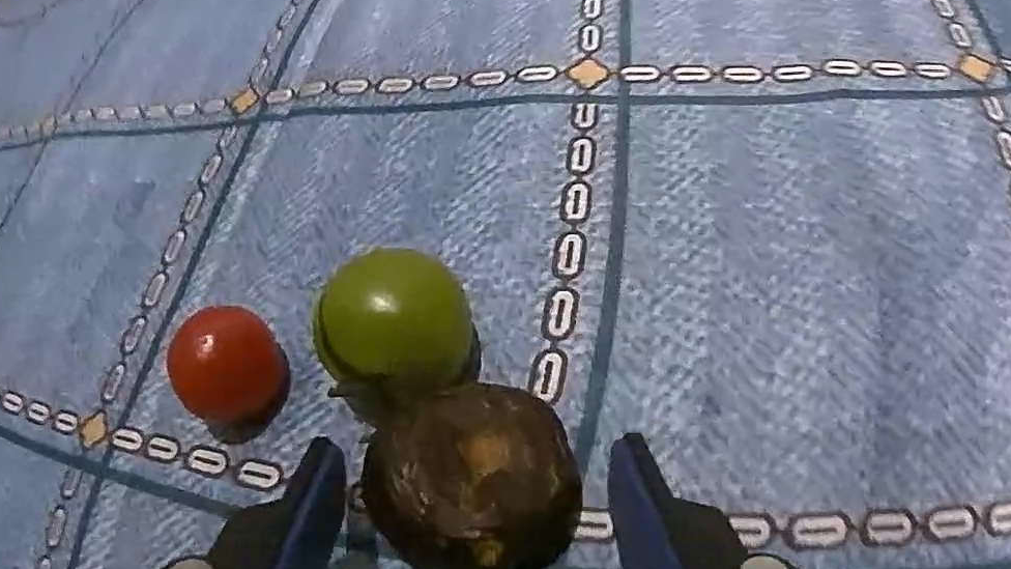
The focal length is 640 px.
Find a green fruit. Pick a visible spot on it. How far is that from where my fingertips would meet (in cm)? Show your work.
Where the fingertips would meet: at (483, 463), depth ~ 12.9 cm
Green fruit: at (393, 316), depth ~ 12.6 cm
Forward = object depth - fingertip depth = 12.6 - 12.9 = -0.3 cm
Right of the fingertips ~ -1.8 cm
Down from the fingertips ~ -3.1 cm
Distance = sqrt(forward**2 + right**2 + down**2) = sqrt((-0.3)**2 + (-1.8)**2 + (-3.1)**2) = 3.6 cm
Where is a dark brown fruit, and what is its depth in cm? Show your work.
Location: (473, 475)
Opposite edges: (375, 525), (572, 453)
Size in pixels = sqrt((572 - 375)**2 + (525 - 453)**2) = 210 px
Real size ~ 4.0 cm
Distance = focal length * real size / size in pixels = 640 * 4.0 / 210 = 12.2 cm
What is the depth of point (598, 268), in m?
0.15
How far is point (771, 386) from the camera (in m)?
0.13
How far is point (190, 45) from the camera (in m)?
0.26
